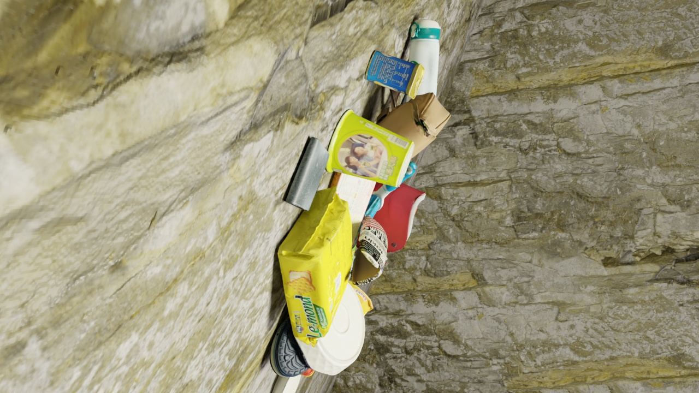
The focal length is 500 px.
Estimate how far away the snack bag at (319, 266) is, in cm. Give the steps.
Edges: (317, 191), (316, 341)
Actual size ≈ 25.1 cm
Size in the image = √((317 - 316)² + (341 - 191)²) = 150 px
Depth = focal length × actual size / size in the image = 500 × 25.1 / 150 = 83.7 cm
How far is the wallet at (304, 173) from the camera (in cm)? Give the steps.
Edges: (319, 140), (292, 205)
Actual size ≈ 10.2 cm
Size in the image = √((319 - 292)² + (205 - 140)²) = 70 px
Depth = focal length × actual size / size in the image = 500 × 10.2 / 70 = 72.9 cm
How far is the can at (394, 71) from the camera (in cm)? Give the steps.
Edges: (368, 64), (420, 83)
Actual size ≈ 9.7 cm
Size in the image = √((420 - 368)² + (83 - 64)²) = 55 px
Depth = focal length × actual size / size in the image = 500 × 9.7 / 55 = 88.2 cm
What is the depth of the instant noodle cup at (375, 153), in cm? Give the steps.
Edges: (331, 137), (408, 165)
Actual size ≈ 13.7 cm
Size in the image = √((408 - 331)² + (165 - 137)²) = 82 px
Depth = focal length × actual size / size in the image = 500 × 13.7 / 82 = 83.5 cm
